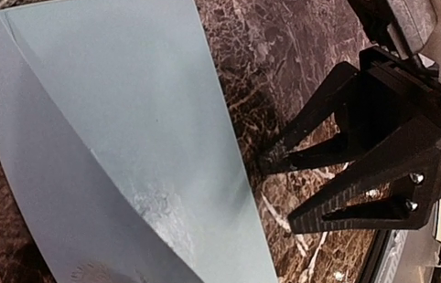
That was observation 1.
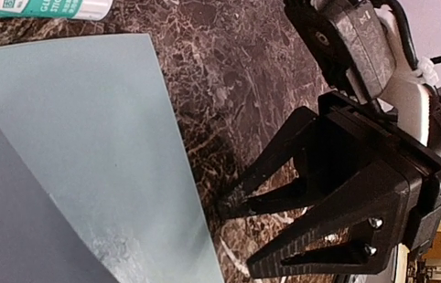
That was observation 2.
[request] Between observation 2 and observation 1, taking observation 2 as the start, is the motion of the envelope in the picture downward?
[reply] no
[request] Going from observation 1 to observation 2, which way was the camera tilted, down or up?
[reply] up
